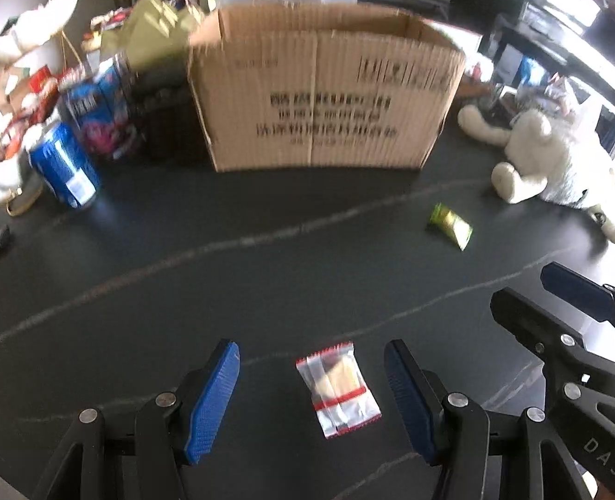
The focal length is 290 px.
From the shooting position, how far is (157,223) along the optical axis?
10.36 inches

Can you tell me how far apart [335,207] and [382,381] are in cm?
16.4

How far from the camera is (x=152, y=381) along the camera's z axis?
7.41 inches

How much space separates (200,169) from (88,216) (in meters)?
0.155

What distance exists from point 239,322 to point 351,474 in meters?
0.147

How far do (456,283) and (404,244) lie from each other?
62mm

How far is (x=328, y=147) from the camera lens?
27.5 cm

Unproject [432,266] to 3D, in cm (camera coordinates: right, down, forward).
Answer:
(11.5, 1.4, 24.4)

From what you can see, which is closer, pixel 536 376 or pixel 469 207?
pixel 536 376

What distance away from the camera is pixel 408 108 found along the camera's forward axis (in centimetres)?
22.7

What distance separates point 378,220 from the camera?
0.878ft

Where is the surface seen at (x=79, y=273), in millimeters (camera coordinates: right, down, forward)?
(-246, 19, 233)

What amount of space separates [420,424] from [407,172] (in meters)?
0.285

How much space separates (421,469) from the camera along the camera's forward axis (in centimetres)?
15.7

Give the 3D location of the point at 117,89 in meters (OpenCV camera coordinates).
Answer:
(-0.224, -0.195, 0.242)

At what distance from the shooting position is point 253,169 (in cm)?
29.8

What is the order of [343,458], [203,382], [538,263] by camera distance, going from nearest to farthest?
[203,382] → [343,458] → [538,263]

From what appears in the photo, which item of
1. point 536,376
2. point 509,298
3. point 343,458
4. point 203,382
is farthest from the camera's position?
point 536,376

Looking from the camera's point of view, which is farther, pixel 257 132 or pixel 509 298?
pixel 257 132

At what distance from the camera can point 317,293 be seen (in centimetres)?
23.0

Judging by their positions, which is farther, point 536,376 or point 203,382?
point 536,376

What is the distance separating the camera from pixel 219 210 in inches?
10.64

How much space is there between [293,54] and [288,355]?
0.231 m
